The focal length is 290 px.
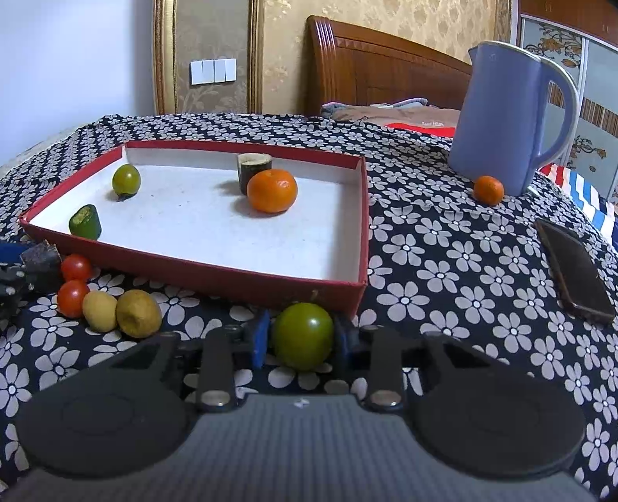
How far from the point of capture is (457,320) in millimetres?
176

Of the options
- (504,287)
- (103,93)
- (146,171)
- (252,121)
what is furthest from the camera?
(103,93)

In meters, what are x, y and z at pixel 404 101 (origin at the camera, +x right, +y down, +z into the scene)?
(0.500, -0.768, 1.305)

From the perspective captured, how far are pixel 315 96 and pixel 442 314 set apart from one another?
1.170 metres

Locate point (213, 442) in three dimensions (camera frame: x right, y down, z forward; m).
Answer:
(-0.017, 0.036, 0.043)

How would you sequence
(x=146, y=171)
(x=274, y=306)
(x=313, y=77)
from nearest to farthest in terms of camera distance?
(x=274, y=306)
(x=146, y=171)
(x=313, y=77)

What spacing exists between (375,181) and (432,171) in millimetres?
119

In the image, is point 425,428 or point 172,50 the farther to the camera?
point 172,50

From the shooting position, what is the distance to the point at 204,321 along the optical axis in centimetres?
16.7

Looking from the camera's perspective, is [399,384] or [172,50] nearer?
[399,384]

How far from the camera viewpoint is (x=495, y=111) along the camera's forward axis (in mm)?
329

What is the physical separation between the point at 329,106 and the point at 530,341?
1123 mm

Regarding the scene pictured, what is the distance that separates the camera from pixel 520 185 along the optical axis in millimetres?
360

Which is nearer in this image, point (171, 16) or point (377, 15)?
point (171, 16)

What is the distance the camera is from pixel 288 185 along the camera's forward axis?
0.244 meters

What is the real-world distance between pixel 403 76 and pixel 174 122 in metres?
1.262

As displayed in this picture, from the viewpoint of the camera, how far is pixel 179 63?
2.590 feet

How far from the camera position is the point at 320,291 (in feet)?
0.519

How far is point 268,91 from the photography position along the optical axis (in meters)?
1.072

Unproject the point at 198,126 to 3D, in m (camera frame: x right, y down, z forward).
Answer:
(-0.217, -0.243, 0.505)

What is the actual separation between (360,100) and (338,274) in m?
1.237

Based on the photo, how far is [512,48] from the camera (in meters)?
0.259

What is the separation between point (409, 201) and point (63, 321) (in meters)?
0.337
